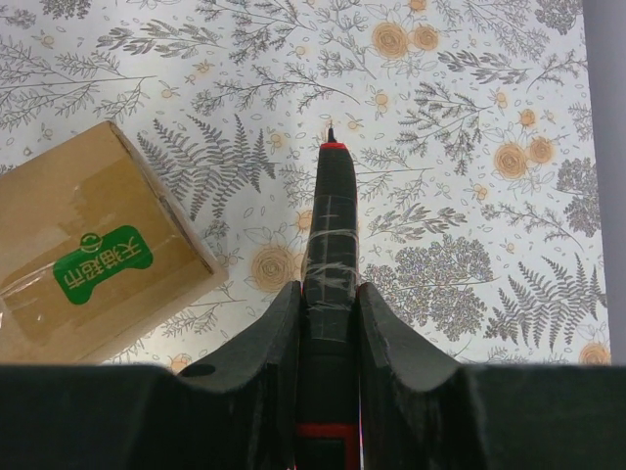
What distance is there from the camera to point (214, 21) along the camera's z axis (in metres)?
0.410

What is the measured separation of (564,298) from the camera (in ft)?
1.468

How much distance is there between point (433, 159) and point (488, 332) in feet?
0.619

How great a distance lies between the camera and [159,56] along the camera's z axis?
0.398 metres

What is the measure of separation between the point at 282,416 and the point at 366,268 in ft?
1.072

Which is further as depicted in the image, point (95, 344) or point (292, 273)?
point (292, 273)

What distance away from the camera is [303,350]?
0.390 ft

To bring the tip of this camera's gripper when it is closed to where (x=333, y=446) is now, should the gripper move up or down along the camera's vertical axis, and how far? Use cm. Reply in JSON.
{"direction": "down", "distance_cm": 3.3}

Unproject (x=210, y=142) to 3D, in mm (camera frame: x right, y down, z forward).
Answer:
(-94, -86, 399)

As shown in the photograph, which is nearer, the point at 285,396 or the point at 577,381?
the point at 577,381

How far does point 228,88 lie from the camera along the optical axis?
1.332 feet

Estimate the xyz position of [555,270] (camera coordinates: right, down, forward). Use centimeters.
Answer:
(26.5, 3.9, 44.9)

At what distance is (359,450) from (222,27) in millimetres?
408

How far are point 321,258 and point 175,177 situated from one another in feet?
0.947

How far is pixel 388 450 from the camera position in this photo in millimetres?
71

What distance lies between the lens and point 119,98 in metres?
0.388

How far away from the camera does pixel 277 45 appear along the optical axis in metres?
0.418

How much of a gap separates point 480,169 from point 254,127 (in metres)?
0.239

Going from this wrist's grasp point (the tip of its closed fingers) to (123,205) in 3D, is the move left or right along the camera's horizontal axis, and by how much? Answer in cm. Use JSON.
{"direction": "left", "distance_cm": 9.8}

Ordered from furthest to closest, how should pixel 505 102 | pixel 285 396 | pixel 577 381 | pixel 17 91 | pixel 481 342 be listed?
pixel 505 102 → pixel 481 342 → pixel 17 91 → pixel 285 396 → pixel 577 381

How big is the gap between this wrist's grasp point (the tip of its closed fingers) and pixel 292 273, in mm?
253

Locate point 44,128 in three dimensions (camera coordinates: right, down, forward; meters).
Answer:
(-0.232, -0.092, 0.376)

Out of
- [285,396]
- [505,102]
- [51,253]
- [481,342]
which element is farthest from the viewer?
[505,102]

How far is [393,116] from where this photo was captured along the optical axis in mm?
432

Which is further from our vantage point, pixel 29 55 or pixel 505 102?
pixel 505 102

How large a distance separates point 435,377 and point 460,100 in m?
0.437

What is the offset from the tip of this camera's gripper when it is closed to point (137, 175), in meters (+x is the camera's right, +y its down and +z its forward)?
(-0.092, -0.049, 0.062)
